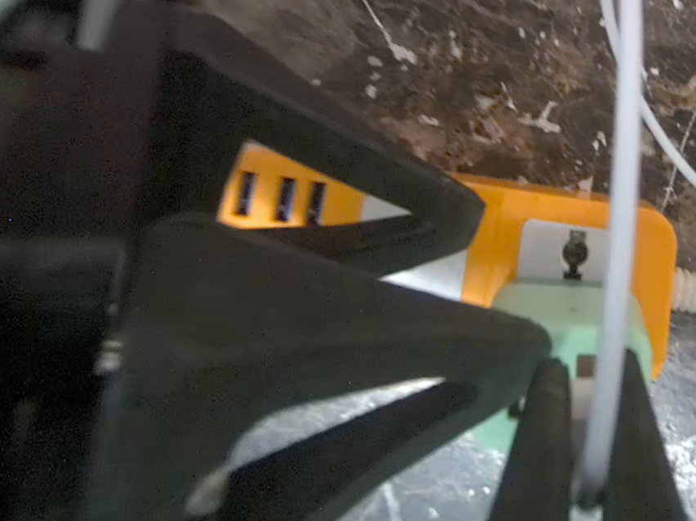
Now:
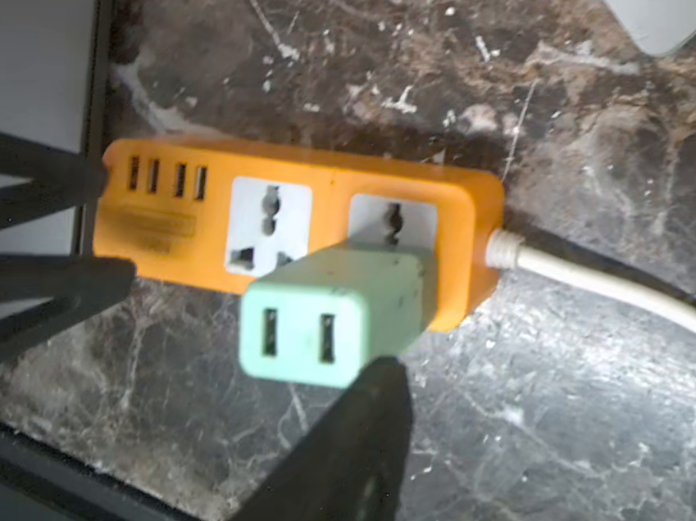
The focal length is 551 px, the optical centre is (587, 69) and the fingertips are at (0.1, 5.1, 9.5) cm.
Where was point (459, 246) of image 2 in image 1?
[659, 285]
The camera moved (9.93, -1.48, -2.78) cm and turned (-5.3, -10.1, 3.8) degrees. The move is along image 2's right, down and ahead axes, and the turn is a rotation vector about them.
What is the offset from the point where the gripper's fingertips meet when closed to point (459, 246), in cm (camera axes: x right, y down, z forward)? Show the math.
Match in image 1: (659, 285)
Lens distortion: small
With the camera's turn undone = (659, 285) rotated by (5.3, 10.1, -3.8) degrees = (770, 227)
Parallax in x = 770 - 459 = 311 px
Pixels from centre = 770 - 587 = 183 px
Depth = (focal length * move right - pixels from centre * move ahead) / parallax = (551 * 9.93 - 183 * (-2.78)) / 311 = (5471.43 - (-508.74)) / 311 = 5980.17 / 311 = 19.2 cm
Right of the camera: about -4.5 cm
Down from the camera: about 5.8 cm
From the fingertips = (right, down, depth) - fingertips = (-4.5, 5.8, 19.2) - (0.1, 5.1, 9.5) = (-4.6, 0.7, 9.7) cm
If I closed now, would that point be between the fingertips? no
